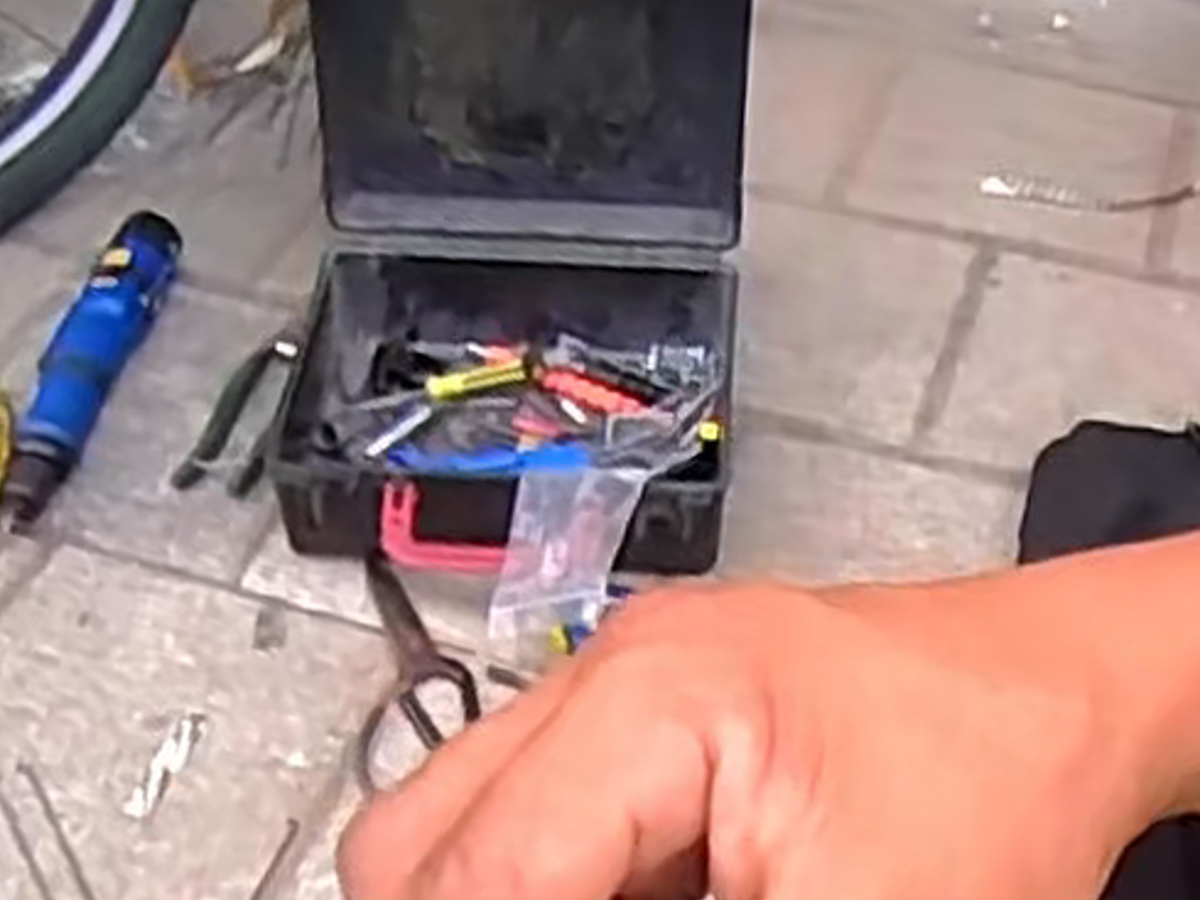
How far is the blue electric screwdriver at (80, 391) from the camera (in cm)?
122.9
